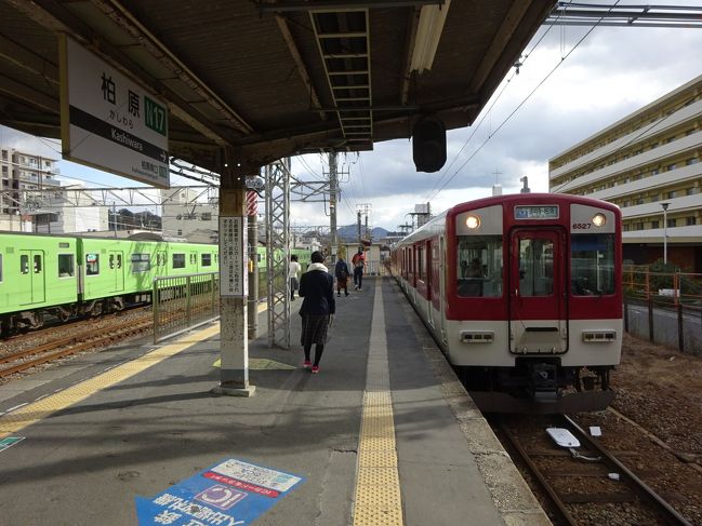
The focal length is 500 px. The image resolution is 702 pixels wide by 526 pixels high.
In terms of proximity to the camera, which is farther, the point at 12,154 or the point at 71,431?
the point at 12,154

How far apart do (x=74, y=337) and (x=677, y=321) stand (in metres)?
15.0

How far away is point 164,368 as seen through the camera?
7354mm

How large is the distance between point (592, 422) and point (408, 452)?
15.3 ft

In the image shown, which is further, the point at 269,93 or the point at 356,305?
the point at 356,305

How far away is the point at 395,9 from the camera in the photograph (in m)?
3.90

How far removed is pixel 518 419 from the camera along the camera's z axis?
23.7 ft

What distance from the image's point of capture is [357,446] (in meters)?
4.46

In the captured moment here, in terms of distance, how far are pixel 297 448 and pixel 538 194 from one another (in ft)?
14.3

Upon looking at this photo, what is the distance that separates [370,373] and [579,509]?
10.4 feet

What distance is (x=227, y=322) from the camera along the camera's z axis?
607 centimetres

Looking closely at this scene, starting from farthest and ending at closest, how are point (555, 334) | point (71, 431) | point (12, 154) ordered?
1. point (12, 154)
2. point (555, 334)
3. point (71, 431)

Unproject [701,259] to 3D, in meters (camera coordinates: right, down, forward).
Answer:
(24.31, -0.22, 34.94)

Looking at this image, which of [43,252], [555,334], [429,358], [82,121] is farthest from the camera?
[43,252]

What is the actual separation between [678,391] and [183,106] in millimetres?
9894

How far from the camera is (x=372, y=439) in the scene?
4.65 meters

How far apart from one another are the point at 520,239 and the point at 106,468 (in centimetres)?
528

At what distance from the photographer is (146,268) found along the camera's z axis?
18790 millimetres

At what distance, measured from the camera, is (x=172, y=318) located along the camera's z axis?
10.2 metres

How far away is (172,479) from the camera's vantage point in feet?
12.5

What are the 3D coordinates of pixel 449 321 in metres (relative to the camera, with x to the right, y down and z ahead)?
(1.32, 0.78, 6.75)

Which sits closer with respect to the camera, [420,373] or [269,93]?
[269,93]

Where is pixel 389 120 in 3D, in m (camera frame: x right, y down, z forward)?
(0.49, -1.79, 6.34)
